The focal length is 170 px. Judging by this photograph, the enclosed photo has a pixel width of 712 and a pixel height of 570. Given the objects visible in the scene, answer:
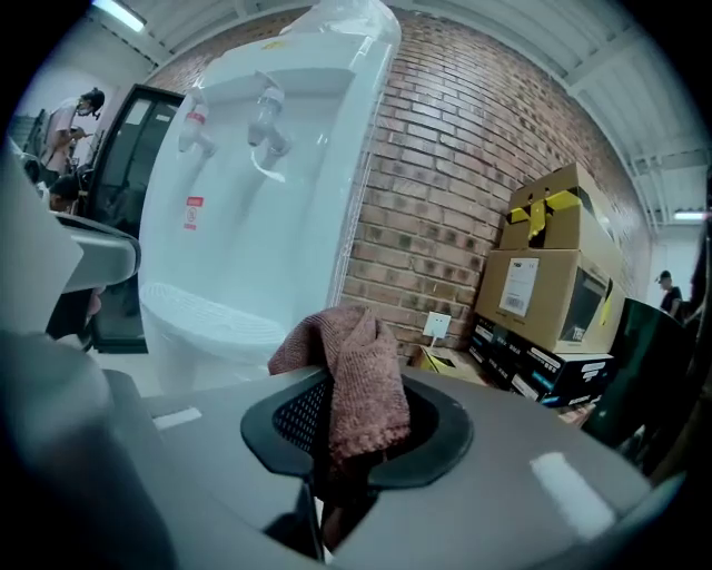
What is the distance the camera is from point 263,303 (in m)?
0.165

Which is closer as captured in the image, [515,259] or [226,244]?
[226,244]

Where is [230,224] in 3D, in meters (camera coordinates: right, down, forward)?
(-0.142, -0.063, 0.156)

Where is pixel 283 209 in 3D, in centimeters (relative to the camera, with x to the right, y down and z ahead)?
(-7.6, -7.1, 15.4)

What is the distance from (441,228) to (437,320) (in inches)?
12.36

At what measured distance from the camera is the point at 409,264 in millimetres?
538

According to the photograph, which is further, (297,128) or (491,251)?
(491,251)

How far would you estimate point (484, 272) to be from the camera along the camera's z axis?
52.9cm

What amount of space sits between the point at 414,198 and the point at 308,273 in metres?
0.502

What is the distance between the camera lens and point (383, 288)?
1.810ft

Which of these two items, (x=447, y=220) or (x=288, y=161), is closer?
(x=288, y=161)

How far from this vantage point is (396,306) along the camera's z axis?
558 mm

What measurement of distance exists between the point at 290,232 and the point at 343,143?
95 mm

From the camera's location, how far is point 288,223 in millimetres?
155

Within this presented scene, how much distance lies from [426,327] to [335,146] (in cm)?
58.0

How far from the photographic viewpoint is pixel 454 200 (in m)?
0.501

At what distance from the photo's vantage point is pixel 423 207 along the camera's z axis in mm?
510

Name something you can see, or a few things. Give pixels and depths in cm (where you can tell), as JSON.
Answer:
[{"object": "dispenser", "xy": [255, 210], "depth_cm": 15.5}, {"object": "cloth", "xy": [353, 374]}]
